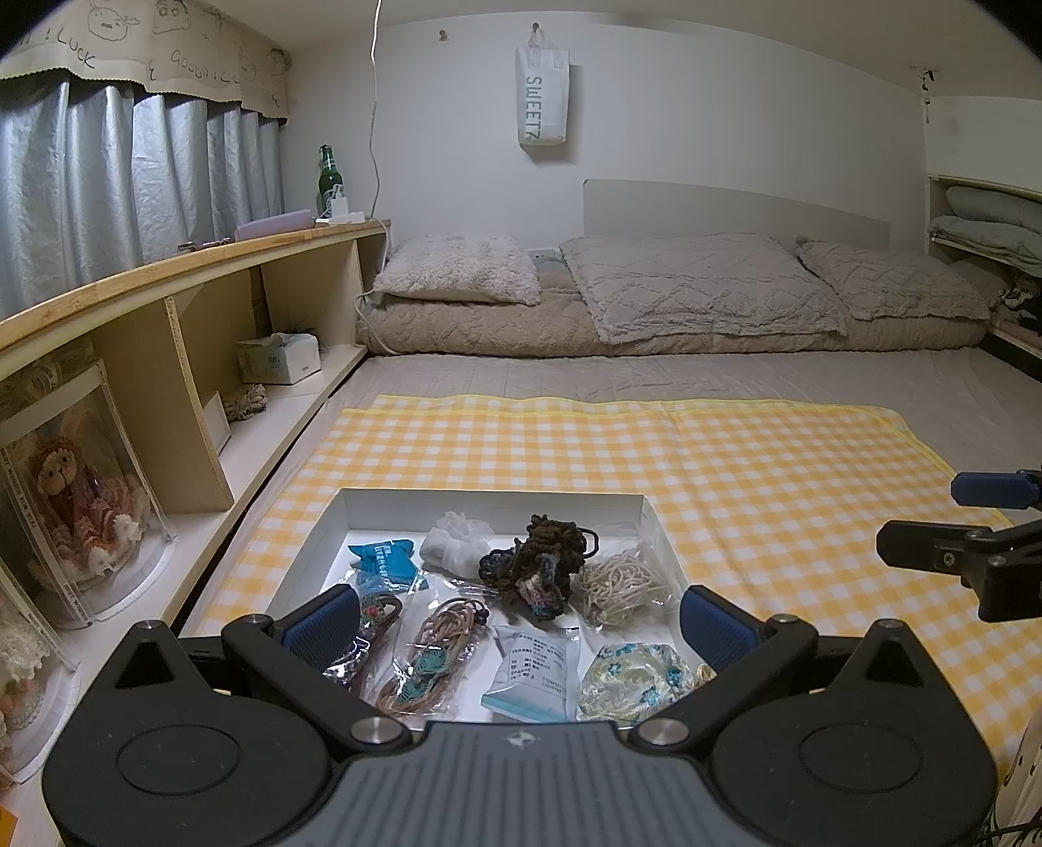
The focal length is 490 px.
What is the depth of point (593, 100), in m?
1.03
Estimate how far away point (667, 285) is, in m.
1.01
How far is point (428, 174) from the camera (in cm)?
112.6
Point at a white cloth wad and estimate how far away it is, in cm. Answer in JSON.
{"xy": [453, 541], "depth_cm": 41.0}
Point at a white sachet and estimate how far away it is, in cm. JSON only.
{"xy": [536, 671], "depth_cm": 29.8}
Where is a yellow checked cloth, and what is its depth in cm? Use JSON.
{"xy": [749, 468], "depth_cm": 58.4}
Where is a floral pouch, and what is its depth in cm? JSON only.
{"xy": [635, 674], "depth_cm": 27.6}
